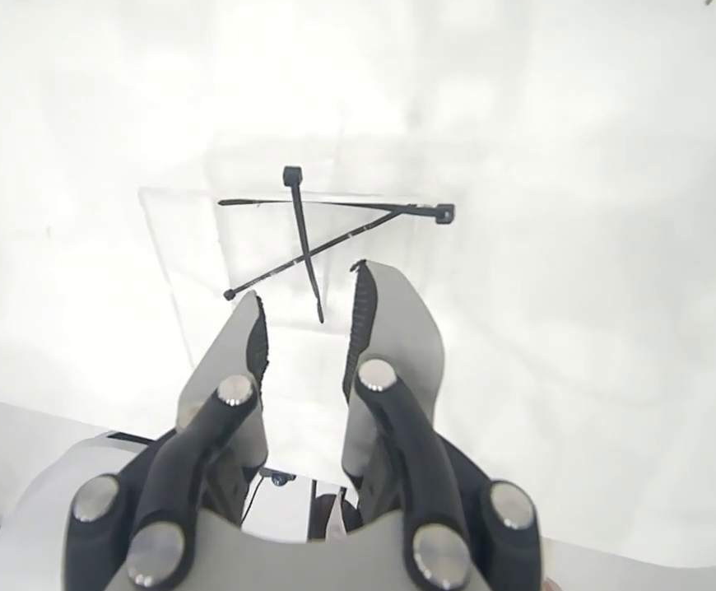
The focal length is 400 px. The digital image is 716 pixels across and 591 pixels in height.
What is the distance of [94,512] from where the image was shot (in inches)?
2.31

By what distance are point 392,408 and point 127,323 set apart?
0.183 metres

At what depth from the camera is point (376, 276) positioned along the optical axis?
119 millimetres

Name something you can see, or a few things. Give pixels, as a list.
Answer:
- clear tray (173,257)

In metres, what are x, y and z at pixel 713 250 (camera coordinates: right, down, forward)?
(0.124, -0.016, 0.147)

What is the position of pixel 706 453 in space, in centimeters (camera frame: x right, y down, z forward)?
(17.6, 8.1, 21.1)

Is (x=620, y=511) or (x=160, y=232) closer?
(x=160, y=232)

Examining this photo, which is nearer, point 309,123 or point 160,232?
point 309,123

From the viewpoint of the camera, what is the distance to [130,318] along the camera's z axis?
0.196 meters

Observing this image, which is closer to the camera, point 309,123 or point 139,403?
point 309,123

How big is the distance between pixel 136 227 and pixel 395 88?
126 millimetres

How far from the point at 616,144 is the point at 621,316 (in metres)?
0.073

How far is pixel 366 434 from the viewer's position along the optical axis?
81 millimetres

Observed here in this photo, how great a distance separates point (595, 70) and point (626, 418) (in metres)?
0.166

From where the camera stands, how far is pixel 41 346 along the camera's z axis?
8.69 inches

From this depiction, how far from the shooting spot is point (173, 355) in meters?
0.211

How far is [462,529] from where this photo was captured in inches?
2.43

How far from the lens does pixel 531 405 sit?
0.204 metres
